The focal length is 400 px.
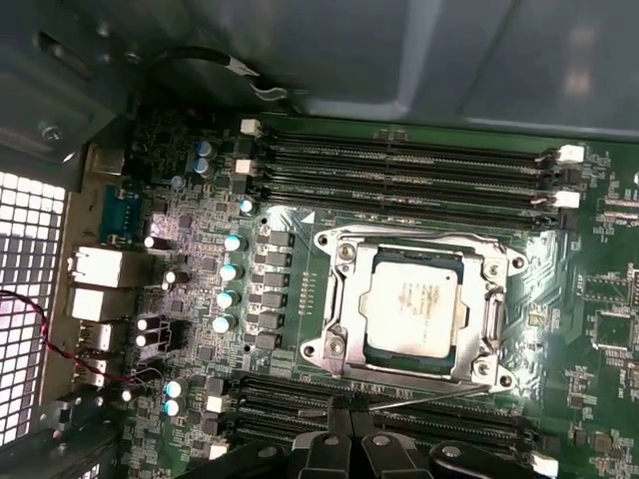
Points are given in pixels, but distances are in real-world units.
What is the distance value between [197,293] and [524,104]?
0.18 m

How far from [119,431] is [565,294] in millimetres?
236

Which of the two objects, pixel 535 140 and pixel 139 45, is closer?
pixel 139 45

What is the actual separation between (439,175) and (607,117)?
0.239 feet

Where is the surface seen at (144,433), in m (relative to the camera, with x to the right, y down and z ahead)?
(-0.092, 0.099, 0.207)

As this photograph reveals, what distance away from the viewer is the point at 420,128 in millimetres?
198

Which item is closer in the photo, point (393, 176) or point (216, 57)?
point (216, 57)

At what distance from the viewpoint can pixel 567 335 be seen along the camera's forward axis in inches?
7.22

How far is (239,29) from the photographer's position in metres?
0.14

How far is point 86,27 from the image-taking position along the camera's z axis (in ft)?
0.46

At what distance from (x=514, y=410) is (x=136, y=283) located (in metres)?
0.19

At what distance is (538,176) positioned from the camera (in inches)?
7.30

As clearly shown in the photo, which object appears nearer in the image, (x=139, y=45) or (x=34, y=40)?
(x=34, y=40)

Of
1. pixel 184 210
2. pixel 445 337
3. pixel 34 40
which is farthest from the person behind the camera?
pixel 184 210

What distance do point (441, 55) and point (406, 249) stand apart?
0.284 feet

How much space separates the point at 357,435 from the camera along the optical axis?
0.364 feet

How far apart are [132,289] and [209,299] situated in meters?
0.04

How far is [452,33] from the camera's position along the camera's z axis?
125mm

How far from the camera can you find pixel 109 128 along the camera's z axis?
197mm

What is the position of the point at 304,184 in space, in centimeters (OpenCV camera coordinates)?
(-0.7, -3.1, 20.2)

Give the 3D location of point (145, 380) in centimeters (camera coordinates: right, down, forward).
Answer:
(-8.5, 6.6, 19.3)

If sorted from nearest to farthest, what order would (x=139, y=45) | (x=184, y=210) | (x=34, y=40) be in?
(x=34, y=40), (x=139, y=45), (x=184, y=210)

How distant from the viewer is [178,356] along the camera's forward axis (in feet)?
0.68
